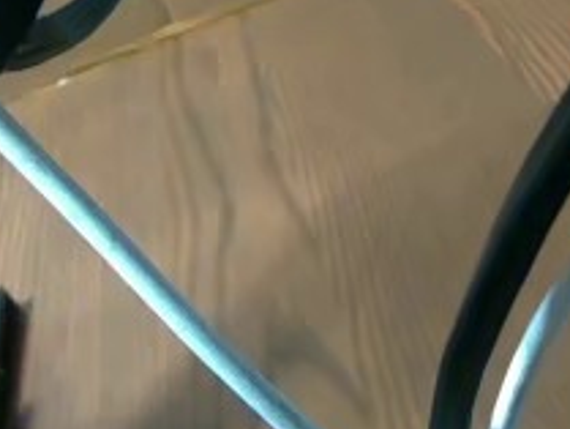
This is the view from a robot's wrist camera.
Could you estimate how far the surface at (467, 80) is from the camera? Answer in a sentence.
It's about 66.3 cm away.

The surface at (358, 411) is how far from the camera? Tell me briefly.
Depth: 45.7 cm.

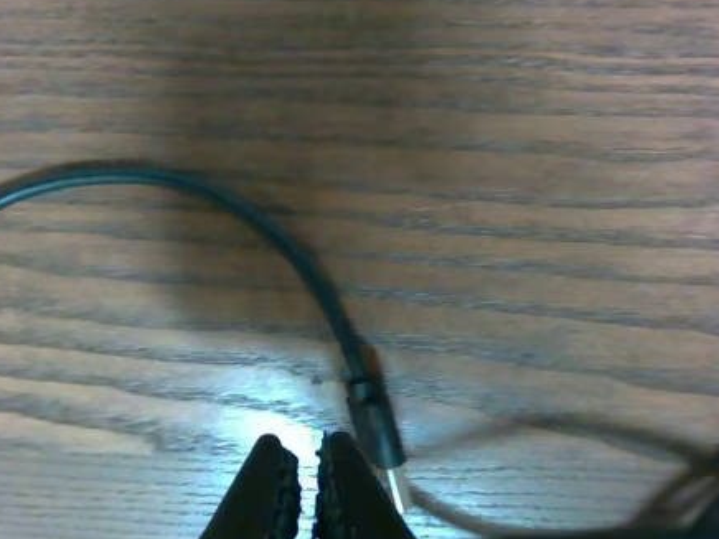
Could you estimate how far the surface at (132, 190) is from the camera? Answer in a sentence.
It's about 13.7 cm away.

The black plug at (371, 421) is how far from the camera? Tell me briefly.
Depth: 14.4 cm.

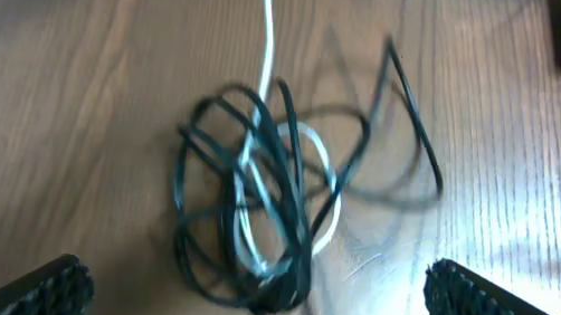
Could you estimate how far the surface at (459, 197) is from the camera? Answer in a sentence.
It's about 28.7 cm away.

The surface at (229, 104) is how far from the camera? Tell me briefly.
Depth: 30.8 cm.

